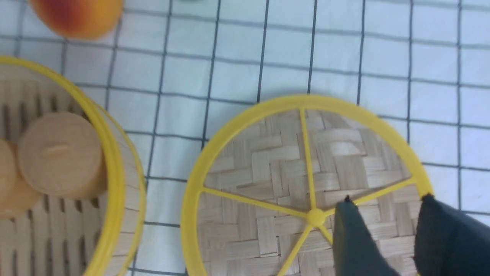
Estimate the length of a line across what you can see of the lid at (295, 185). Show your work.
Physical span ≈ 22.0 cm
Edges: (186, 185), (430, 185)
Span in pixels = 430 − 186 = 244 px
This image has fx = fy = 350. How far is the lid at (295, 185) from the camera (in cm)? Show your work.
Distance from the camera = focal length × physical span ÷ span in pixels = 350 × 22.0 ÷ 244 = 31.6 cm
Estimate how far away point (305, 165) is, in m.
0.30
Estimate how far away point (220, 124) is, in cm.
34.7
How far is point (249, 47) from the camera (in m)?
0.36
